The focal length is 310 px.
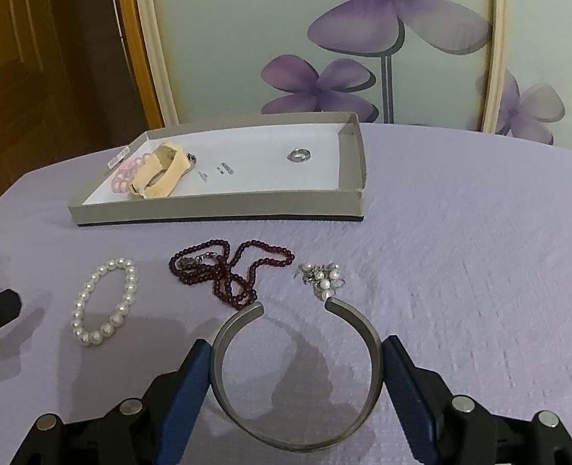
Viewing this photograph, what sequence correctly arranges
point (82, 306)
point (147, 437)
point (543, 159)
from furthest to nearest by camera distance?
1. point (543, 159)
2. point (82, 306)
3. point (147, 437)

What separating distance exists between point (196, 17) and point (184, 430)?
794 mm

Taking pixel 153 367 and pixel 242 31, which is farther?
pixel 242 31

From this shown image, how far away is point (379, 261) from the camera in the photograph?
204mm

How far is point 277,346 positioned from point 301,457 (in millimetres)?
63

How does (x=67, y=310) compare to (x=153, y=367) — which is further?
(x=67, y=310)

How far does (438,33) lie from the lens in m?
0.547

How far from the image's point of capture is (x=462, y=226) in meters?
0.224

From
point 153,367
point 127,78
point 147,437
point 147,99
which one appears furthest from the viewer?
point 127,78

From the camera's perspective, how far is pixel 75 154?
146.2 cm

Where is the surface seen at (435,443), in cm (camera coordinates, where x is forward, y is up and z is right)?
(5.6, -5.0, 3.6)

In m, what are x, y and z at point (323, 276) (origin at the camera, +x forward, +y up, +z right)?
(0.195, -0.028, 0.024)

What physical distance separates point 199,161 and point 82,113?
1724 mm

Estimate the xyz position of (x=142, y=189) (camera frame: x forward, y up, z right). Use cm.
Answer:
(27.4, 4.3, -13.6)

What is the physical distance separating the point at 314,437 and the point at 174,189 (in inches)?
10.64

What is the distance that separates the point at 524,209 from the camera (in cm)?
23.5

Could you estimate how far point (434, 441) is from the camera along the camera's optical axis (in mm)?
57

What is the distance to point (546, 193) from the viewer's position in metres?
0.253

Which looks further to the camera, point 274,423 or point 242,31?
point 242,31

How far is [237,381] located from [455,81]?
775 millimetres

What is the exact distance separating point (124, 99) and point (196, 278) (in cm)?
236.2

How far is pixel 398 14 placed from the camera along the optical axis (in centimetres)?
54.0

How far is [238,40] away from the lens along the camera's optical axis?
2.074 ft
